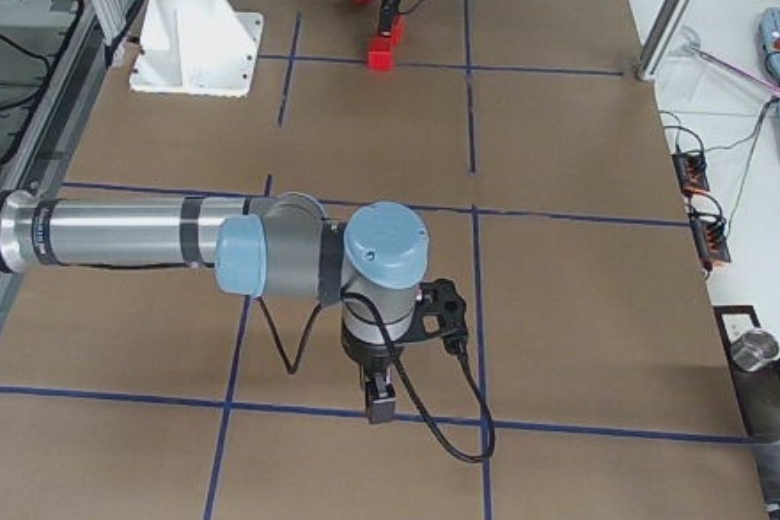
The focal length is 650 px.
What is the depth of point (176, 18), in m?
1.34
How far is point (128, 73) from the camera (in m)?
1.45
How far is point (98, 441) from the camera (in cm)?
99.2
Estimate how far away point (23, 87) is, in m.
2.45
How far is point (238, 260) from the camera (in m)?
0.59
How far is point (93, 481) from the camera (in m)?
0.96
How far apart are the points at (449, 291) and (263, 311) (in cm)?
47.8
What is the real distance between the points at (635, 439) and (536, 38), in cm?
92.6
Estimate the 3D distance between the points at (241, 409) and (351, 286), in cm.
51.5
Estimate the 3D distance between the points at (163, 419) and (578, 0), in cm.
134.2
